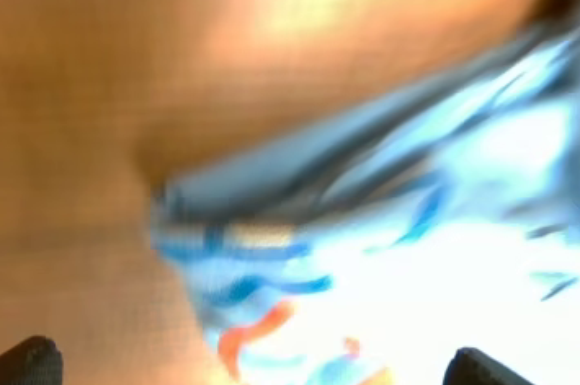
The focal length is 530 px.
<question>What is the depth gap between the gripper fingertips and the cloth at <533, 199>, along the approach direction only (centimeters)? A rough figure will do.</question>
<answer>11</answer>
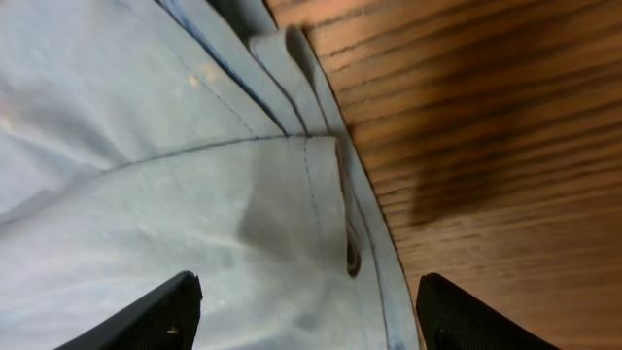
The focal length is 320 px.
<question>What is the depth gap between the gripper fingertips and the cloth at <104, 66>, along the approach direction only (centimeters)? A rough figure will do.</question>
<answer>4</answer>
